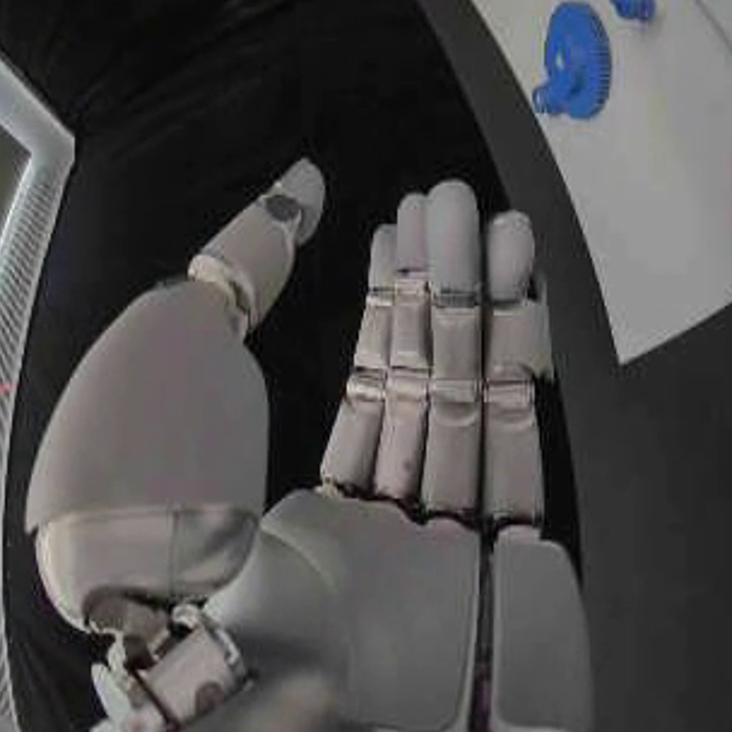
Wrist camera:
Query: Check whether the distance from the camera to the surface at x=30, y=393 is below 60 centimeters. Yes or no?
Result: No.
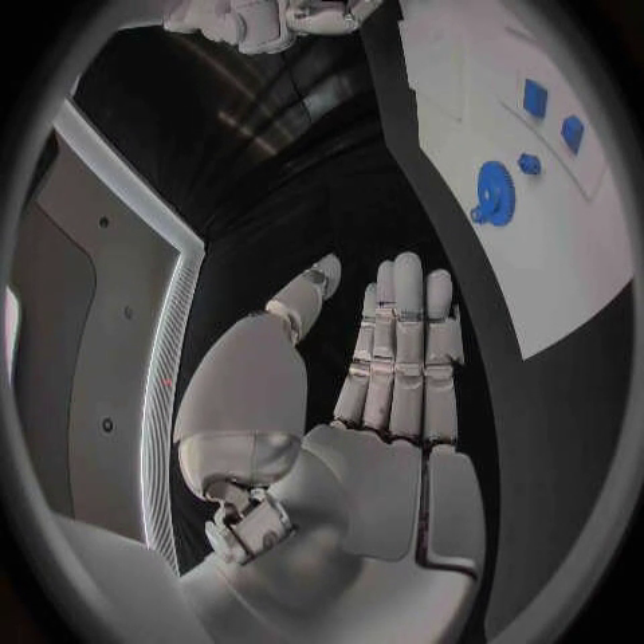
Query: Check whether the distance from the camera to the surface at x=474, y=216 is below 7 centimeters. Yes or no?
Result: No.
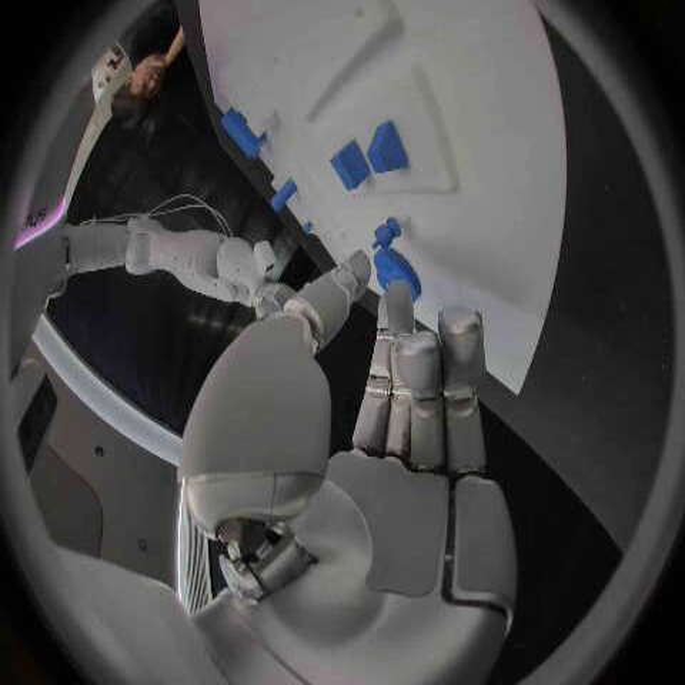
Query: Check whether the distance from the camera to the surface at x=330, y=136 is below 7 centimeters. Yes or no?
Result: No.
